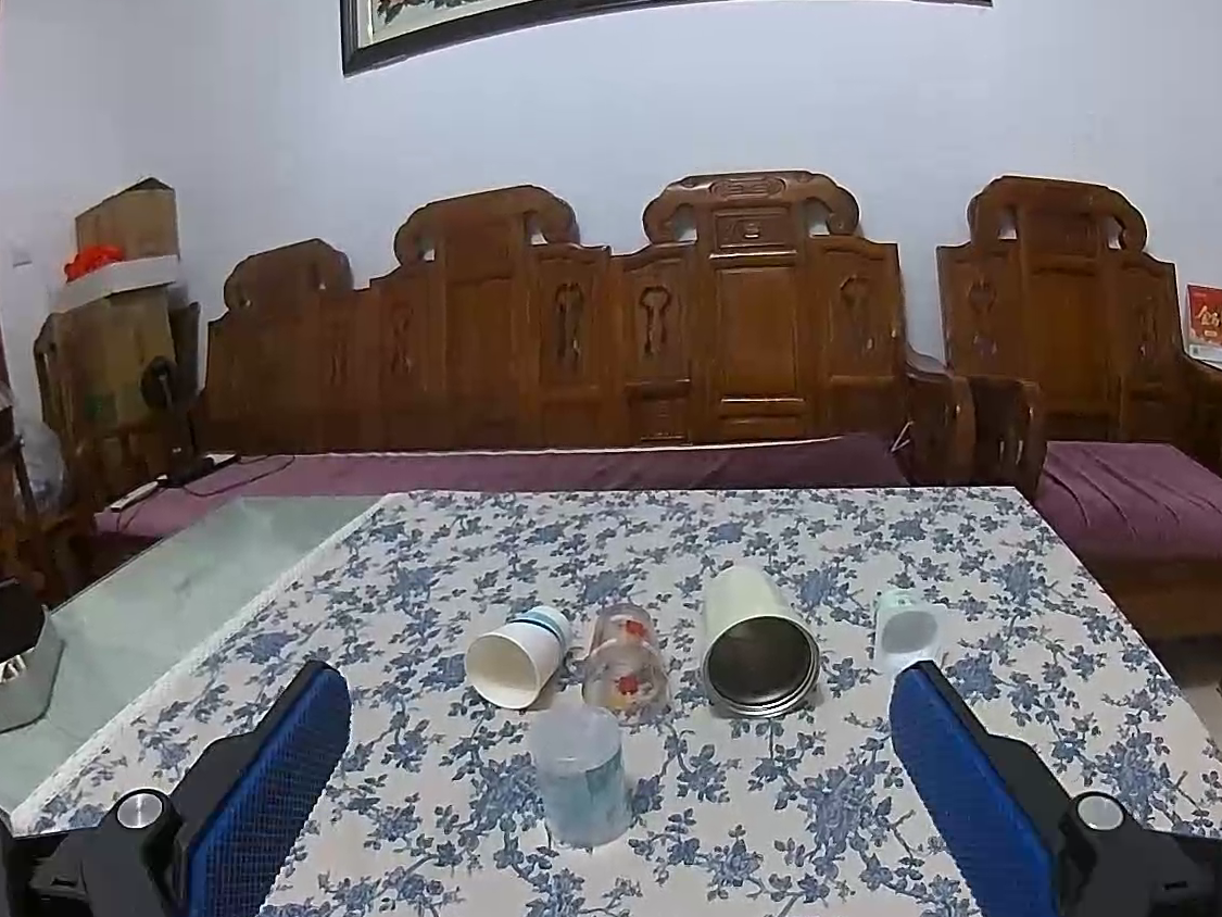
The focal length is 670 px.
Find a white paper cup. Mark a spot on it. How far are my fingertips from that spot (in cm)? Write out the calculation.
Where the fingertips would meet: pixel (624, 668), depth ~ 12.9 cm
White paper cup: pixel (512, 661), depth ~ 52.6 cm
Forward = object depth - fingertip depth = 52.6 - 12.9 = 39.7 cm
Right of the fingertips ~ -8.8 cm
Down from the fingertips ~ 10.7 cm
Straight-line distance = sqrt(forward**2 + right**2 + down**2) = sqrt(39.7**2 + (-8.8)**2 + 10.7**2) = 42.0 cm
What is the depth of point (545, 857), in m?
0.381
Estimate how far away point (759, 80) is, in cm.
142.2
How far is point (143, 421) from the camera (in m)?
1.700
